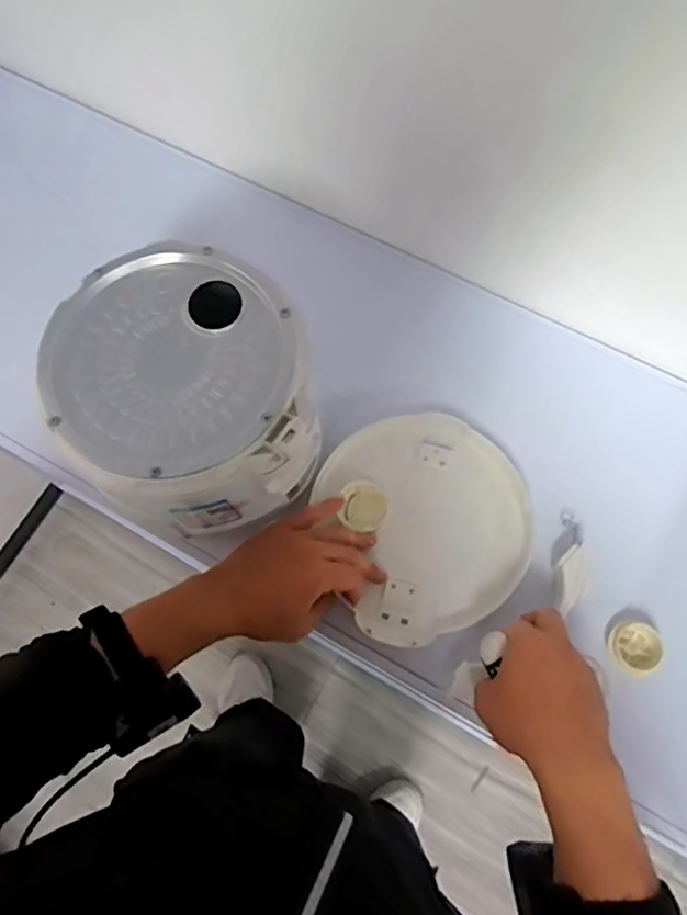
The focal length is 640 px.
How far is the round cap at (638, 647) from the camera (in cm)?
57.0
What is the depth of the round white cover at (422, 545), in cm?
61.0
